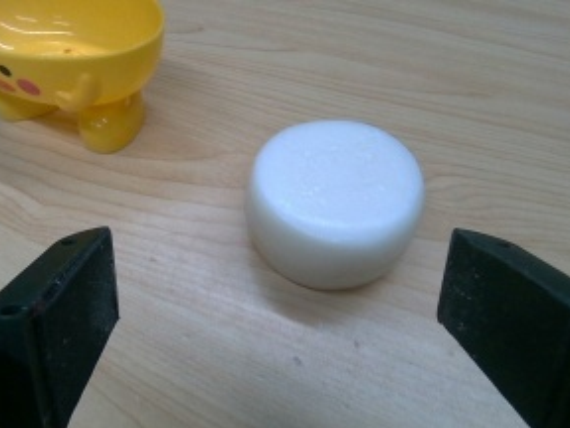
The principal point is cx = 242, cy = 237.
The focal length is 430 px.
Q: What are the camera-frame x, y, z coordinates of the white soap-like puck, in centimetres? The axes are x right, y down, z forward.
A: [3.2, -1.2, 14.8]
